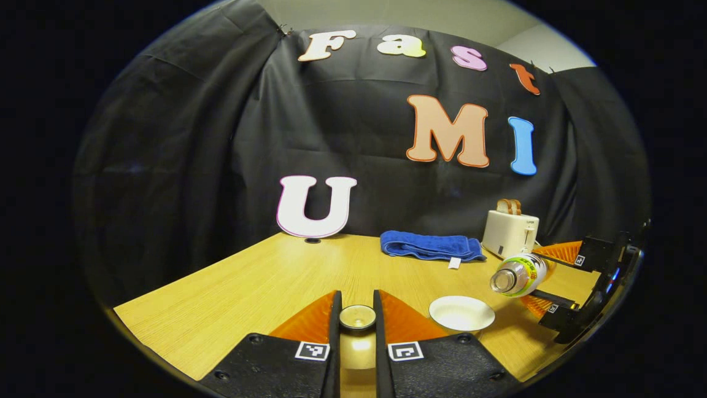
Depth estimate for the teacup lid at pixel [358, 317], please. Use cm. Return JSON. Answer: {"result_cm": 10.9}
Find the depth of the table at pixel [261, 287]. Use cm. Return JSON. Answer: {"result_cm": 28.3}
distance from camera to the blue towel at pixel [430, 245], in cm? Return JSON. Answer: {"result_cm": 55.2}
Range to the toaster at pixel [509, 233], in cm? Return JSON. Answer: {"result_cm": 44.7}
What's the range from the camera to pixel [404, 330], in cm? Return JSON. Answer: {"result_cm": 8.7}
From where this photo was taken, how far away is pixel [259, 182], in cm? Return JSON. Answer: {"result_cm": 74.5}
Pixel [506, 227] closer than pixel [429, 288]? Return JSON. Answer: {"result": false}
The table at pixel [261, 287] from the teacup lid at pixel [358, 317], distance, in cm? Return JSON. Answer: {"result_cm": 25.4}
